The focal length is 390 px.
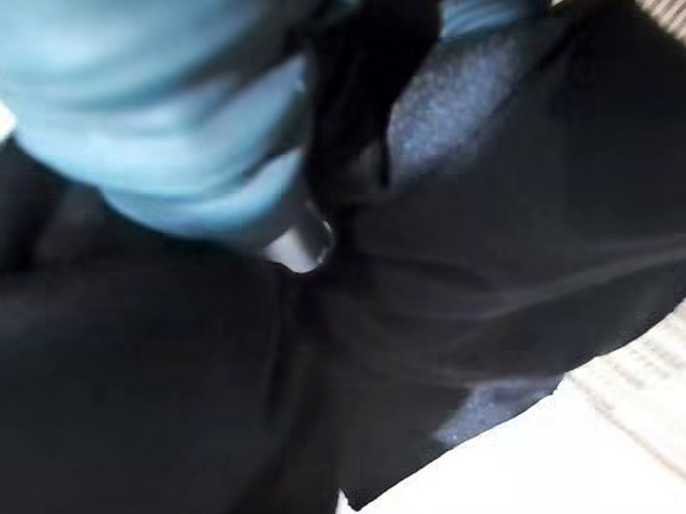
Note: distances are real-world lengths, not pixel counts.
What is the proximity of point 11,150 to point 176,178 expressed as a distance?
0.121 ft

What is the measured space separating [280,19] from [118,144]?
42 millimetres

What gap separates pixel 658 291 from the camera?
12.4 cm

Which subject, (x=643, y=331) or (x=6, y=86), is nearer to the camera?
(x=6, y=86)

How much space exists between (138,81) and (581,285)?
119 mm

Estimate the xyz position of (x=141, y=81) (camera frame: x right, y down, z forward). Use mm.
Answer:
(-33, -29, 66)

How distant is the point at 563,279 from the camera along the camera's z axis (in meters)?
0.116

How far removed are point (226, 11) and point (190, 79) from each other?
12mm

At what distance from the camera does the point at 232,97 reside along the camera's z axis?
0.078m

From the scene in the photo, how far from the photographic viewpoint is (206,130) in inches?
3.08

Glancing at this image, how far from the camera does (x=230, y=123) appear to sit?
8.0 centimetres

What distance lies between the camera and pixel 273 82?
0.081 meters

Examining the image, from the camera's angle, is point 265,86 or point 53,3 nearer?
point 53,3

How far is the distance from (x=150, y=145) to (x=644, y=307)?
0.490 feet

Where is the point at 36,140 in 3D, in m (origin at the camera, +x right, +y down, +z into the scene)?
(-0.062, -0.023, 0.079)

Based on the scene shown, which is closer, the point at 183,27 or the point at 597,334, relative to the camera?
the point at 183,27

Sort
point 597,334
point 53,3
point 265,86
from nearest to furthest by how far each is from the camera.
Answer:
point 53,3, point 265,86, point 597,334

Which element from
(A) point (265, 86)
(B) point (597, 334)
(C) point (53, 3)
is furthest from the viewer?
(B) point (597, 334)

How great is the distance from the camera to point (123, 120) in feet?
0.239

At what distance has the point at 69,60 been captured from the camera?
2.39 inches

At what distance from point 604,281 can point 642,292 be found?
26 mm

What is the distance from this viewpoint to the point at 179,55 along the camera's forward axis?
6.5 centimetres

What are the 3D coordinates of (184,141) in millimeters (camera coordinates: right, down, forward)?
(-31, -23, 78)
